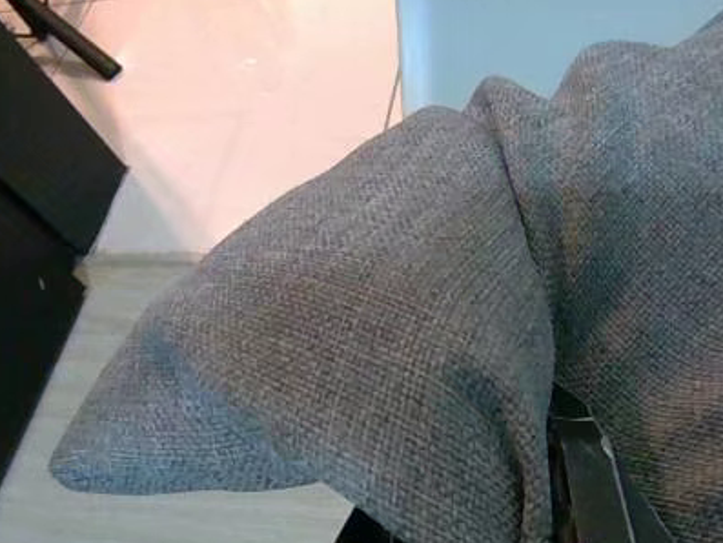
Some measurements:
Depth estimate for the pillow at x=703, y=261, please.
The estimated depth of the pillow at x=703, y=261 from the camera is 10.0 cm.
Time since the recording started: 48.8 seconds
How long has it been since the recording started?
It has been 48.8 seconds since the recording started.
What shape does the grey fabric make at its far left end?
It tapers to a blunt, rounded point.
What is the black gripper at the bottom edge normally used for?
Grasping and holding things.
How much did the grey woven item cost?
Can't tell from the photo.
